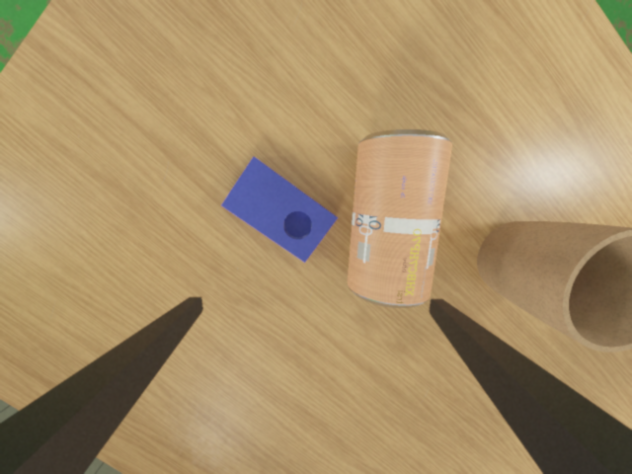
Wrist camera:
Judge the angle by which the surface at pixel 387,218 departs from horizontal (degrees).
29

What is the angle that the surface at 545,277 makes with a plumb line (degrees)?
1

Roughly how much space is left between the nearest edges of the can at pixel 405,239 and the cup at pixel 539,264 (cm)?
6.2

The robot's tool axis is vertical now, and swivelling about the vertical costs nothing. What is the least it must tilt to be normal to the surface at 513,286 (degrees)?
86

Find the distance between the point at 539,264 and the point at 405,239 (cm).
9.9

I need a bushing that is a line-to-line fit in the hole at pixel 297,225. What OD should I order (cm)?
2.5

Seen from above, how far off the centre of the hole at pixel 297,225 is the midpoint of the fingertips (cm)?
2.3

